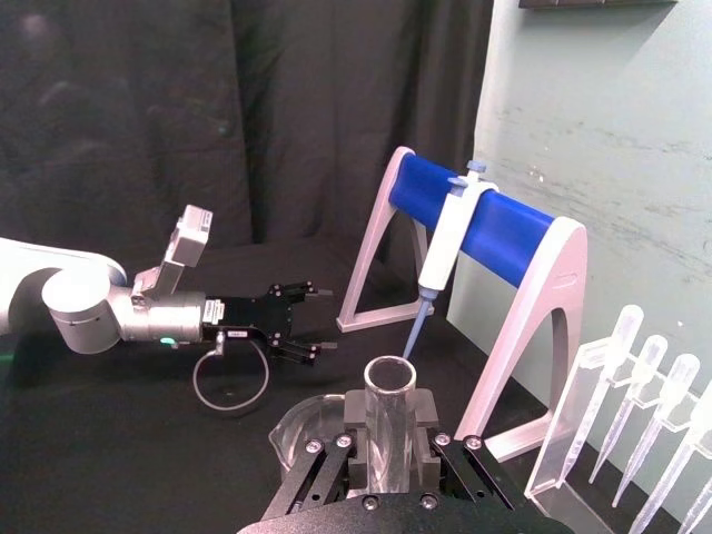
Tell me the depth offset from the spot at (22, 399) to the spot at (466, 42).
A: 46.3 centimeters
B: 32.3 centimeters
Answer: B
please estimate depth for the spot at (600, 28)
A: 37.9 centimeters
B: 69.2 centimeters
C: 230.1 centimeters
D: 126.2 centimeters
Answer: B
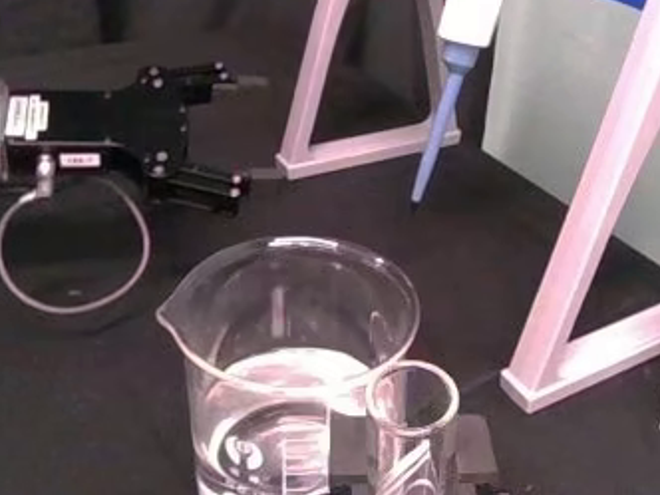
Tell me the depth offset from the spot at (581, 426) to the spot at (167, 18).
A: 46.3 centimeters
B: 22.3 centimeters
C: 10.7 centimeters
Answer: A
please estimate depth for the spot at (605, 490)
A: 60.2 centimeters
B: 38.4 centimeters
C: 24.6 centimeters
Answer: B
